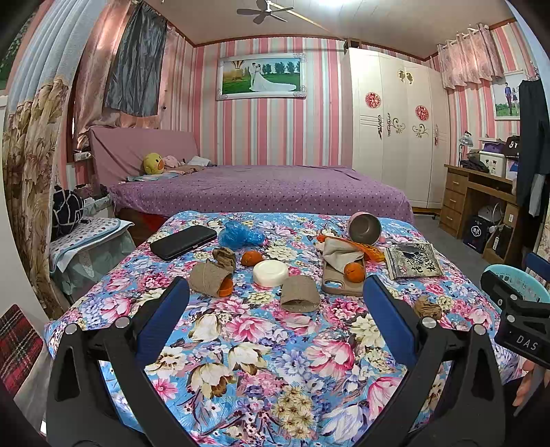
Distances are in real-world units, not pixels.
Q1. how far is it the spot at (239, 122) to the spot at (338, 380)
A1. ~321 centimeters

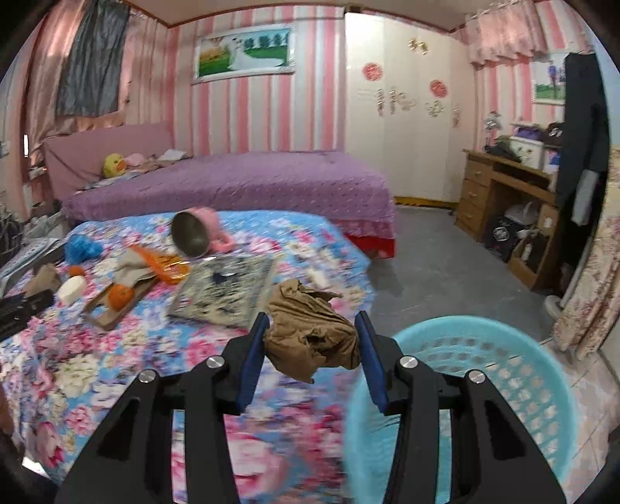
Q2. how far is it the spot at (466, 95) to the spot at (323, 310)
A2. ~306 centimeters

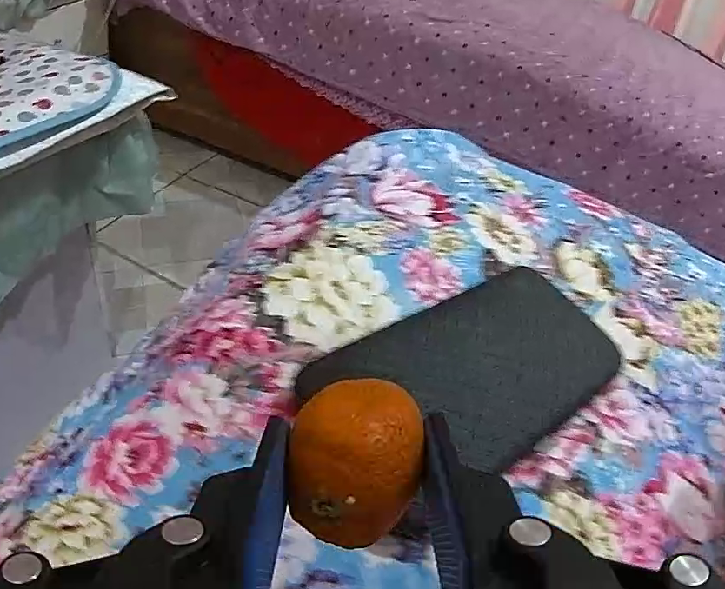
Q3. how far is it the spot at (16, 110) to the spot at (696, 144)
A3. ~95 centimeters

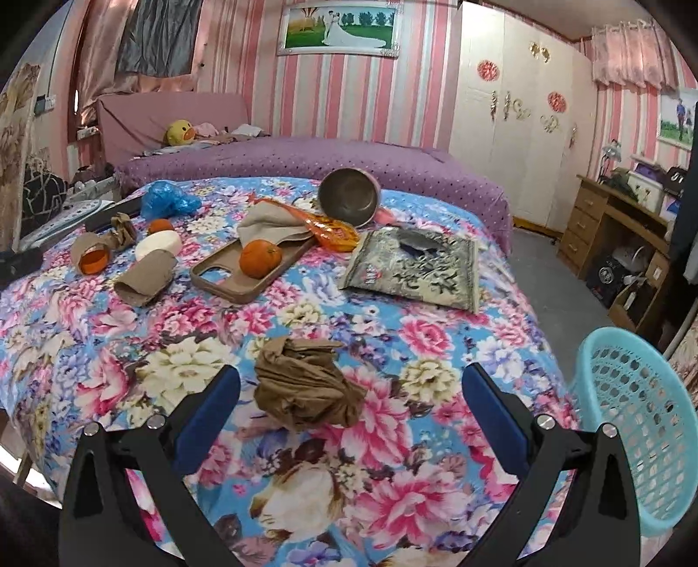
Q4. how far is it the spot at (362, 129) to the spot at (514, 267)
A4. ~210 centimeters

